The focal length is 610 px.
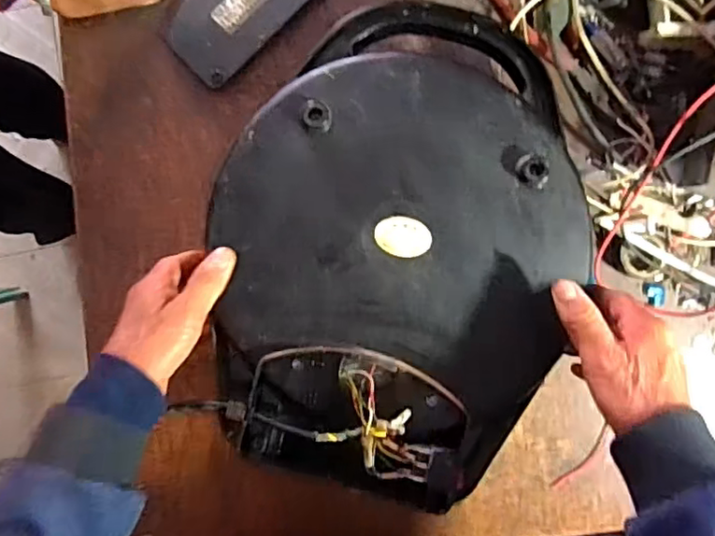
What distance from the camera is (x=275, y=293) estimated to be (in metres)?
0.486

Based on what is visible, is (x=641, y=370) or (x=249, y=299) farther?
(x=249, y=299)

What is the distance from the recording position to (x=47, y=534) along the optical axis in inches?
14.40

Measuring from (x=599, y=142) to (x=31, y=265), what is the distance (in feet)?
4.384

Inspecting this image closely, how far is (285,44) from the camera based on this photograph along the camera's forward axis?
0.588 m

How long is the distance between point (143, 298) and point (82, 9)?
32.4cm

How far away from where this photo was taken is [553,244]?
48.8cm

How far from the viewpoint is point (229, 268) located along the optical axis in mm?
471

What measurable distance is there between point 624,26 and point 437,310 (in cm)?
34.7

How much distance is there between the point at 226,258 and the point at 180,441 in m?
0.218

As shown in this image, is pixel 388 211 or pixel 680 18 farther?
pixel 680 18

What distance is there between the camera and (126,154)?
0.583 meters

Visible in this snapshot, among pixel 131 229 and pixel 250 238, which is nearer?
pixel 250 238

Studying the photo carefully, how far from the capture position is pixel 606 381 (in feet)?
1.371

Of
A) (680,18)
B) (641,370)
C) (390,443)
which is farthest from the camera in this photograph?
(680,18)

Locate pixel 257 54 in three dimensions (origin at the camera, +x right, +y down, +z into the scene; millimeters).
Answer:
(-99, -212, 583)

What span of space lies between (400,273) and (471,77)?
0.172 m

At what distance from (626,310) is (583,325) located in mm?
55

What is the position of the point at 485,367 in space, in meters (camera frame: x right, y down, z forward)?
(0.098, 0.075, 0.486)

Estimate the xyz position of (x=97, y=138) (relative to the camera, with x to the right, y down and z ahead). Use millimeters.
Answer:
(-257, -128, 583)

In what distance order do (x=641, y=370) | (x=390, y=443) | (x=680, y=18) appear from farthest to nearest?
(x=680, y=18) > (x=390, y=443) > (x=641, y=370)

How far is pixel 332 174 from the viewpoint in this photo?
1.594 feet

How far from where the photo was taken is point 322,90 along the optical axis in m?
0.489
